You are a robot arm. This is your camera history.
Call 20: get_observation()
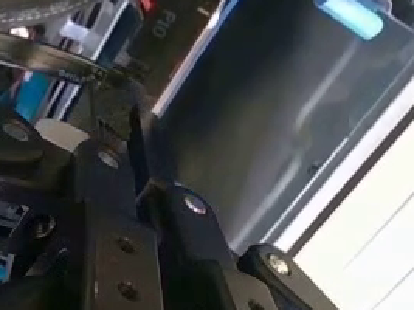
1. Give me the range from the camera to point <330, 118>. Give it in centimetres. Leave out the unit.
19.0
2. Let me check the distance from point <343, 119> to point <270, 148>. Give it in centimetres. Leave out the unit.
3.5
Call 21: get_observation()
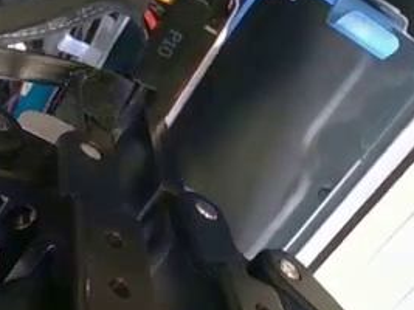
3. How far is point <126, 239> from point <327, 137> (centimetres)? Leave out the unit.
10.8
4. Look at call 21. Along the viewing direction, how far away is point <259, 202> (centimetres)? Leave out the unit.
20.3
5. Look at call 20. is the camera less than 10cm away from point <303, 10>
no
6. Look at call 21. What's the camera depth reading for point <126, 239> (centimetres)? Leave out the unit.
9.3
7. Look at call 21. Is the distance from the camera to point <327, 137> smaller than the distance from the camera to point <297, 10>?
yes
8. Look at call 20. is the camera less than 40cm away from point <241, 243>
yes
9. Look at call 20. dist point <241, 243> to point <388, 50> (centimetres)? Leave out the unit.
7.1
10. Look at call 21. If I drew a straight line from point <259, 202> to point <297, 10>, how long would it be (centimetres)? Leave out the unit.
7.8
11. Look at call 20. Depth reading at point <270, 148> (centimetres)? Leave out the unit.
21.2
